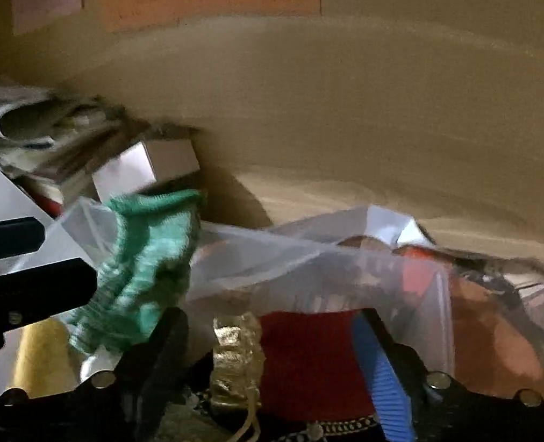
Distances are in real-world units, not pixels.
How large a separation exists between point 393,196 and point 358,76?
105 mm

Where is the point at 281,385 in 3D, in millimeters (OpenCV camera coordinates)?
(4, 73, 135)

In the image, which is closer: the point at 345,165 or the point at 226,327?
the point at 226,327

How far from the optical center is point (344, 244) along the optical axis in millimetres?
288

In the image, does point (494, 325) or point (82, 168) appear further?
point (82, 168)

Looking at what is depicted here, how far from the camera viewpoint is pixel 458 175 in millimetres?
234

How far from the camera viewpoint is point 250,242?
199 millimetres

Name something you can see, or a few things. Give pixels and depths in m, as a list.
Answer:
- gold fabric pouch (238, 357): 0.143 m

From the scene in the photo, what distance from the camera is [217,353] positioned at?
0.15 m

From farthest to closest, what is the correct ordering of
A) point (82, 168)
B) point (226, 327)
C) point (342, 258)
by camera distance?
1. point (82, 168)
2. point (342, 258)
3. point (226, 327)

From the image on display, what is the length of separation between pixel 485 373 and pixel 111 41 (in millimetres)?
427

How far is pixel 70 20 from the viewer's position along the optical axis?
0.840ft

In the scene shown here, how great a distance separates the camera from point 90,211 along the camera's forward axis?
0.22m

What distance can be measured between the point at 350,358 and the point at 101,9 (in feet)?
1.16

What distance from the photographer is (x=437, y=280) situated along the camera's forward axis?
6.44 inches

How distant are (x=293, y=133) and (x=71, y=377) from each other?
9.60 inches

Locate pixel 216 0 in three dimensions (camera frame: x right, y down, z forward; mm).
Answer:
(-43, -174, 216)

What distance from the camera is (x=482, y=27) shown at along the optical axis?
0.16 metres
